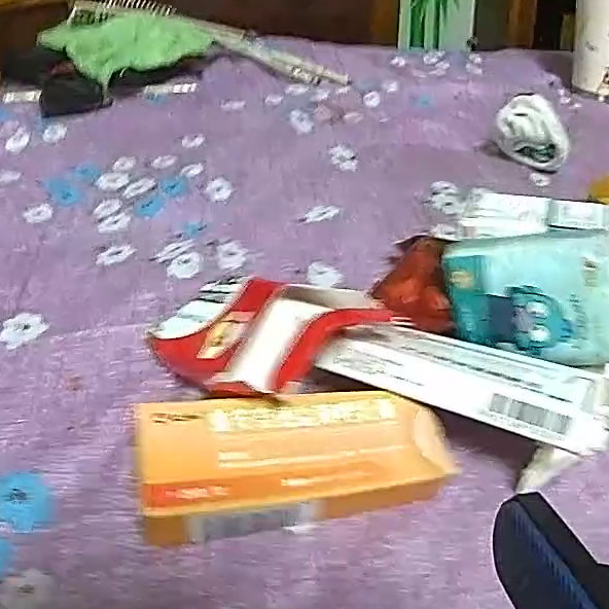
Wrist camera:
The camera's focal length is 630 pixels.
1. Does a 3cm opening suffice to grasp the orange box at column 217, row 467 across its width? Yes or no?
No
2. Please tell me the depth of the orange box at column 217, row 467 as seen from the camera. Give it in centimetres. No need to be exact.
About 20cm.
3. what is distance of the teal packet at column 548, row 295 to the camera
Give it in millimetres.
Estimated at 232mm.
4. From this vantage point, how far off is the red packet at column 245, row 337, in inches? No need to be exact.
Roughly 9in from the viewpoint.
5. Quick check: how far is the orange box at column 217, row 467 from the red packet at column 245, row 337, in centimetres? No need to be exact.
Straight line: 6cm.
